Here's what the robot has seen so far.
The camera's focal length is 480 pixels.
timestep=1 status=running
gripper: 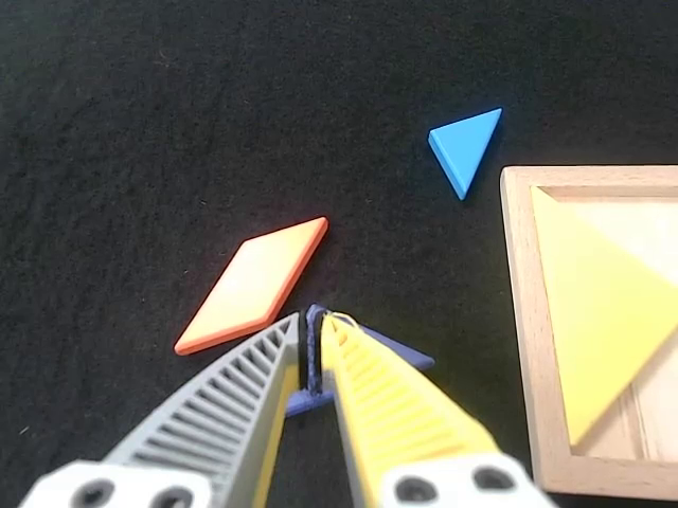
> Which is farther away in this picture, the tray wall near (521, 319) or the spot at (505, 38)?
The spot at (505, 38).
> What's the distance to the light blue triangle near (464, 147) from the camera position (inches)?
8.0 inches.
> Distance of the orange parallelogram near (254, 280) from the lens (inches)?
7.3 inches.
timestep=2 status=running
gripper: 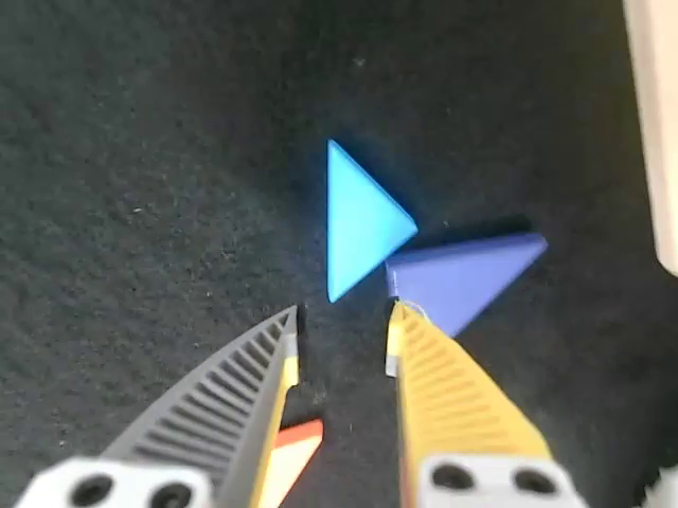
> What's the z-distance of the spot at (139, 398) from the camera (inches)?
6.9 inches.
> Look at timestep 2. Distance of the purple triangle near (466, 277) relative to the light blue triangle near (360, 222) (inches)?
1.5 inches.
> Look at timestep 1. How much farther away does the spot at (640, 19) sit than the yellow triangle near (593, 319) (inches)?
2.5 inches.
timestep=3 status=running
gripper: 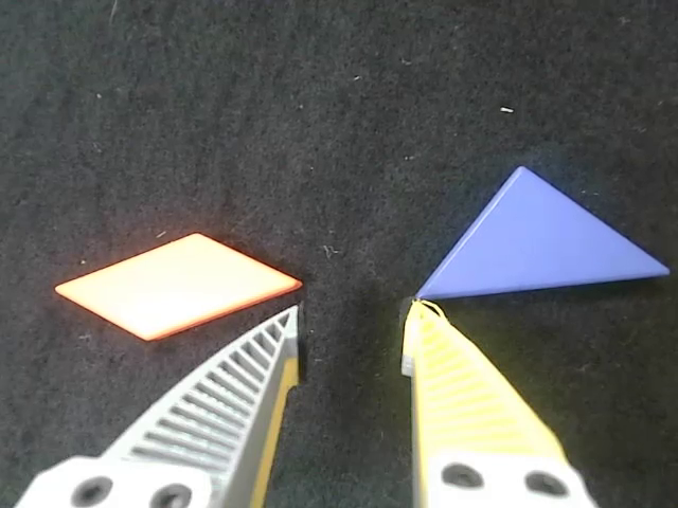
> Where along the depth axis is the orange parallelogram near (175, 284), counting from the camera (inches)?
6.1 inches.
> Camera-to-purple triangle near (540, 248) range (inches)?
5.2 inches.
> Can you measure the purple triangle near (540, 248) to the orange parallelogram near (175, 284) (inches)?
4.3 inches.
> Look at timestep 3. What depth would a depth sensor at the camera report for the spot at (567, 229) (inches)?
5.2 inches.
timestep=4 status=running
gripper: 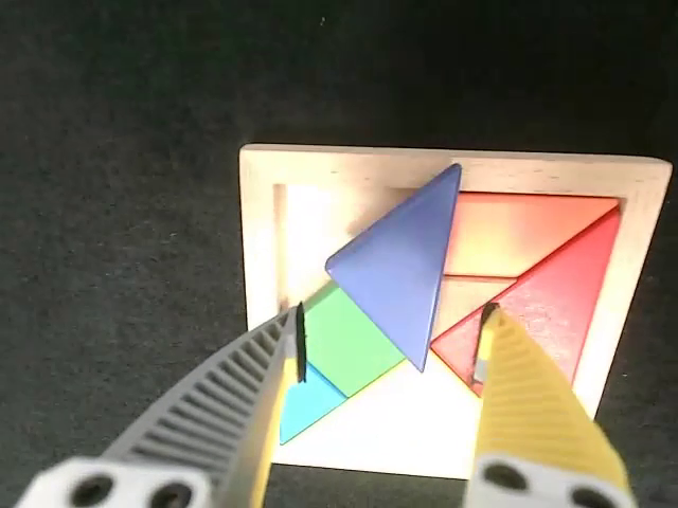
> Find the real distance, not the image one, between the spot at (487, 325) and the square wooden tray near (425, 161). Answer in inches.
1.9 inches.
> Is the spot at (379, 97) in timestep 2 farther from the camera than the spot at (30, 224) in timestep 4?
No.
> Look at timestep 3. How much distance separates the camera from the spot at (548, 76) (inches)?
5.7 inches.
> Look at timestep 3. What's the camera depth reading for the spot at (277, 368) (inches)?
4.4 inches.
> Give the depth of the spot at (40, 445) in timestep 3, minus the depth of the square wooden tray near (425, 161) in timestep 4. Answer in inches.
1.1 inches.
